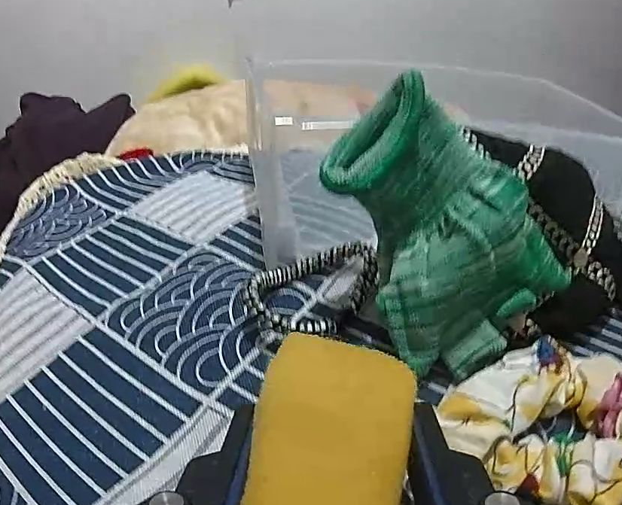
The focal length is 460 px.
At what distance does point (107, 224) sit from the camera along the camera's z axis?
0.267 m

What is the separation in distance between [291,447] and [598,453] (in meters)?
0.094

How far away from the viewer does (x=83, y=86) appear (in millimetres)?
1391

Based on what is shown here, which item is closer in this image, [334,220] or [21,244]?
[334,220]

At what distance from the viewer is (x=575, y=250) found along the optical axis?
0.184m

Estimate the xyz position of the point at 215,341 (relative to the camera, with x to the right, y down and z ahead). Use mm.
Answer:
(-40, 36, 187)

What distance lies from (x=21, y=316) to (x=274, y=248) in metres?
0.133

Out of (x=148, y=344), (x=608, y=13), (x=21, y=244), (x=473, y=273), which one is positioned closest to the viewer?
(x=473, y=273)

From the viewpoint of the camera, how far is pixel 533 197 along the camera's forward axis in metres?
0.180

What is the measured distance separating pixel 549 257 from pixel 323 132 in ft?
0.349

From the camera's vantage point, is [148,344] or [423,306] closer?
[423,306]

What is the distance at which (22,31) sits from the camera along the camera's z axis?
1.230 meters

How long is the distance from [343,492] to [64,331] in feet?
0.523

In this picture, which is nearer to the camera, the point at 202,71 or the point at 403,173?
the point at 403,173

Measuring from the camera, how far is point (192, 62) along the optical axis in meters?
1.453

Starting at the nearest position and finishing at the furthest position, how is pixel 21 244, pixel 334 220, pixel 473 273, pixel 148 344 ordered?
pixel 473 273 < pixel 148 344 < pixel 334 220 < pixel 21 244

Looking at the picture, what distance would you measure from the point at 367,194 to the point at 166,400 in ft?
0.352

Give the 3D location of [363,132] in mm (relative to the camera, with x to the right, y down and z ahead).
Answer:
(20, -47, 175)

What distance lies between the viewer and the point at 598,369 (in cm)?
14.5

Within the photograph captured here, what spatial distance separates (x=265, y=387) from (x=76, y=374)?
0.353 feet

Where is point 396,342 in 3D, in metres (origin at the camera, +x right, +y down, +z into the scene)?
(0.032, 0.034, 0.171)

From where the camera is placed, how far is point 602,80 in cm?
175.9

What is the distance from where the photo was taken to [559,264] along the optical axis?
17.3 centimetres
